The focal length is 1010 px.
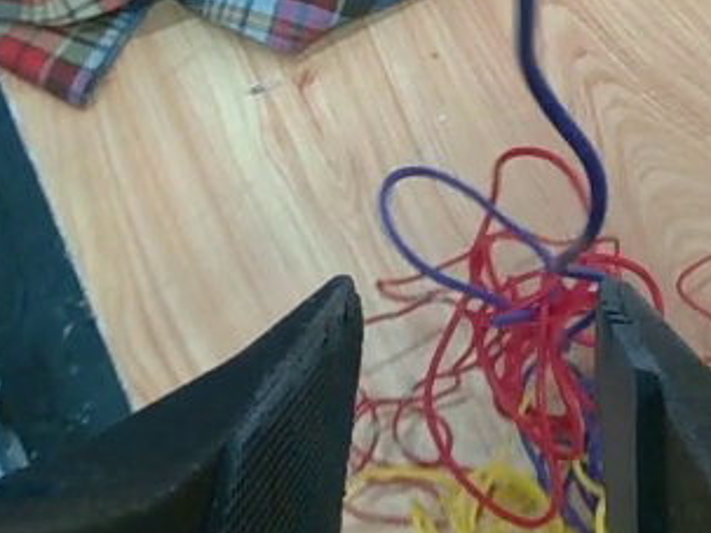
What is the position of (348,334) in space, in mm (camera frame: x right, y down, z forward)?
(0, 8, 132)

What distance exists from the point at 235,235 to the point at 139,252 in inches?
1.15

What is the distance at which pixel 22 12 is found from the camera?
0.332 meters

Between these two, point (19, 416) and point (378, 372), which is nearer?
point (378, 372)

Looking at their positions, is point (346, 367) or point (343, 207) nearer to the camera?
point (346, 367)

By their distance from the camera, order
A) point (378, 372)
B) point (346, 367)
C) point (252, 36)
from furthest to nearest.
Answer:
1. point (252, 36)
2. point (378, 372)
3. point (346, 367)

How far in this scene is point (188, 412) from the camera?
0.099 m

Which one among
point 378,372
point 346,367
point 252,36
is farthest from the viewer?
point 252,36

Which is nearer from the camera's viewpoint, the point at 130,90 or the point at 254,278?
the point at 254,278

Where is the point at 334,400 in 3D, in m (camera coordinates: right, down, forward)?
(-0.002, 0.016, 0.124)

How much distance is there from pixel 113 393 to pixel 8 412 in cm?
3.9

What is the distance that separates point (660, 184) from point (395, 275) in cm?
8.5

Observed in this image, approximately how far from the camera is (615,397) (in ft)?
0.354

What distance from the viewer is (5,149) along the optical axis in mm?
342

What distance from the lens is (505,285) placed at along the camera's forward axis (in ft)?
0.974

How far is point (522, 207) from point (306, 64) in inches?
3.37

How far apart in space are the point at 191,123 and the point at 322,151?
0.044 meters

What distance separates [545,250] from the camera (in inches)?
11.66

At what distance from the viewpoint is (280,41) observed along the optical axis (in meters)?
0.319

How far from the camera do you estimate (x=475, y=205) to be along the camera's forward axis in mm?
307

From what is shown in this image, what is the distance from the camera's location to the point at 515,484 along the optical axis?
0.281 meters

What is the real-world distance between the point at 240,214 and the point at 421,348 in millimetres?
70

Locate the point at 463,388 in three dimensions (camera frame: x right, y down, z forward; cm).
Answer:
(3.2, 3.5, 29.2)
